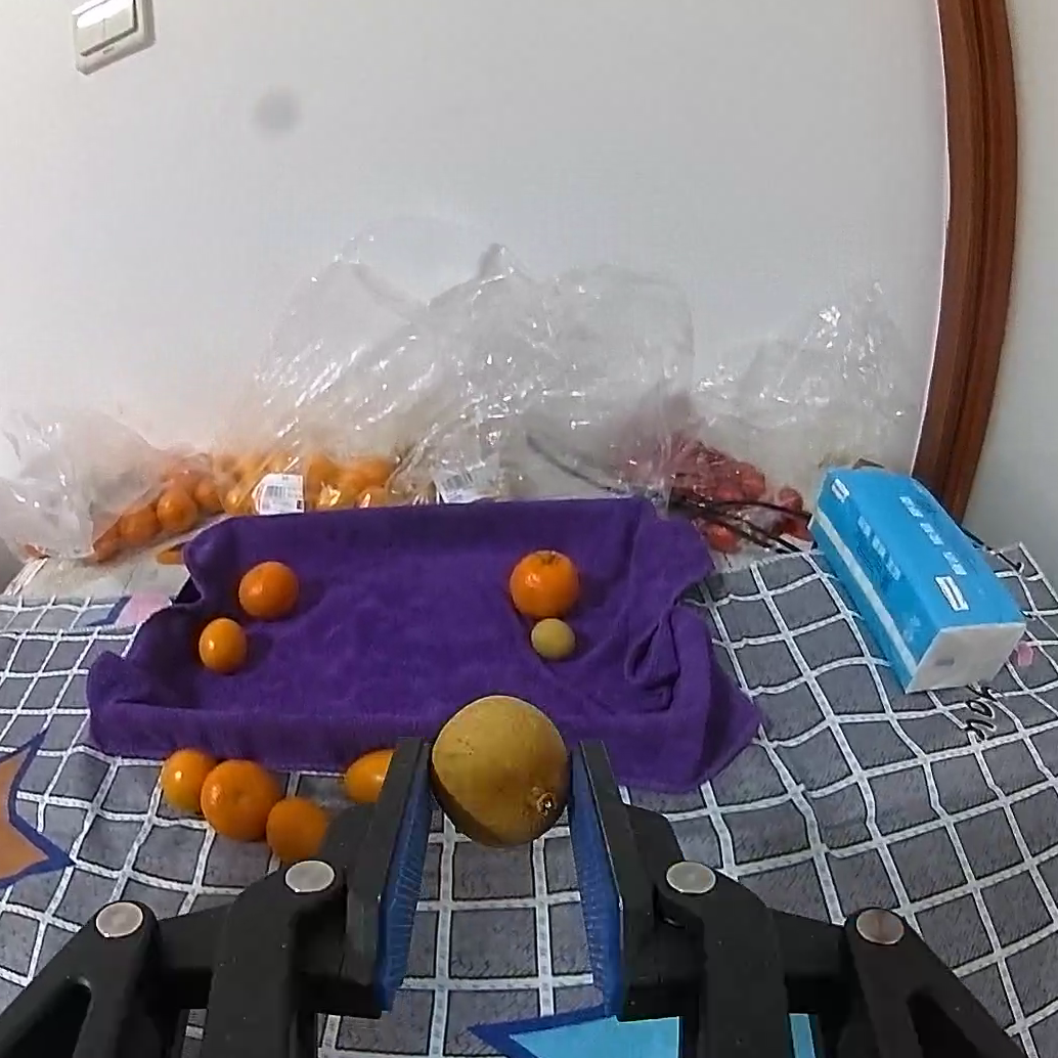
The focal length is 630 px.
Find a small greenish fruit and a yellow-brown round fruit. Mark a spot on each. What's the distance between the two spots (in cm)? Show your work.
Small greenish fruit: at (553, 640), depth ≈ 35.9 cm
Yellow-brown round fruit: at (501, 769), depth ≈ 10.8 cm
Offset across the image ≈ 3.1 cm
Depth offset = 35.9 − 10.8 = 25.1 cm
Total distance = √(offset across the image² + depth offset²) = √(3.1² + 25.1²) = 25.3 cm
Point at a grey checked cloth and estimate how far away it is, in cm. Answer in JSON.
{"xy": [949, 824], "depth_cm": 24.0}
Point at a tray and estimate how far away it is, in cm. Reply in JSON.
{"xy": [387, 721], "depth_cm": 29.9}
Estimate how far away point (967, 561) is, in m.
0.31
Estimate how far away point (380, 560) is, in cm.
46.0
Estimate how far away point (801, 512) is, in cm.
45.5
